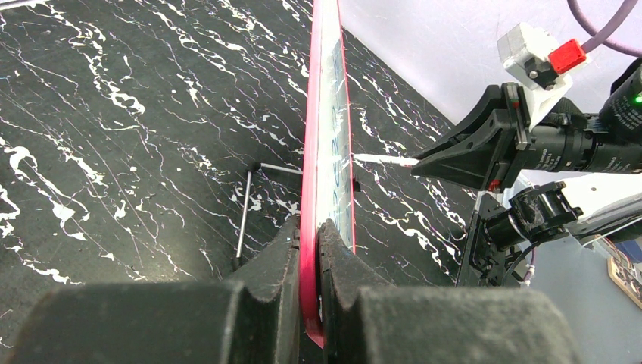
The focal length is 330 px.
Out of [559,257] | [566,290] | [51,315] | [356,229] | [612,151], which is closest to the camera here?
[51,315]

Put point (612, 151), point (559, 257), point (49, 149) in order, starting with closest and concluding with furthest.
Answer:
point (612, 151)
point (49, 149)
point (559, 257)

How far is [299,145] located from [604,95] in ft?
1.998

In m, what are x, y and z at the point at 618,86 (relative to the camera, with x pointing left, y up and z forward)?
(-0.246, 0.081, 0.263)

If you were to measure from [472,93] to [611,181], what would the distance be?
0.337m

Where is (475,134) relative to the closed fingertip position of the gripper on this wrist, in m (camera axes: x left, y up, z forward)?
(-0.159, 0.067, 0.169)

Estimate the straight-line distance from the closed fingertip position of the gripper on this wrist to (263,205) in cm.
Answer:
27.9

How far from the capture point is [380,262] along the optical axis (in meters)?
0.465

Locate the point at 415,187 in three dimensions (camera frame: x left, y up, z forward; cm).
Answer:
(-17.9, -0.4, 58.6)

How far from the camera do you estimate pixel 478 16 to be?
2.116 ft

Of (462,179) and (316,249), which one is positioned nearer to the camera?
(316,249)

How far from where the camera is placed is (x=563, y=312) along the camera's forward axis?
1.946ft

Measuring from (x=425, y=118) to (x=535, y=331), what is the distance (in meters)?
0.750

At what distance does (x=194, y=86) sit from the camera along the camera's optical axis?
46.6cm

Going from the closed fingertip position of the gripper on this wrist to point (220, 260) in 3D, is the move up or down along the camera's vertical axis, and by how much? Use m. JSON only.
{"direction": "down", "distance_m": 0.065}

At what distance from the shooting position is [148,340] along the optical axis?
0.030 metres

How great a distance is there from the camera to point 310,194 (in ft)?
0.419

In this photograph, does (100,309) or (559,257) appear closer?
(100,309)

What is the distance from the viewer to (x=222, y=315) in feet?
0.104

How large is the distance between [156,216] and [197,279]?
0.082 m

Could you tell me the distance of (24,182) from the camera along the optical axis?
0.310m

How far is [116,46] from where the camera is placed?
437 mm

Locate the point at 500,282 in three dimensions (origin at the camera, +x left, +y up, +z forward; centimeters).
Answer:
(-31.8, -16.6, 55.5)

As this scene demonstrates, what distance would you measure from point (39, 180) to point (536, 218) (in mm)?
656

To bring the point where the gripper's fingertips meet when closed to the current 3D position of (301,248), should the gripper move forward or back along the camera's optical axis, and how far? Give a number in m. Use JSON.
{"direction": "back", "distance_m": 0.035}

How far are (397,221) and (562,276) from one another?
1.347 feet
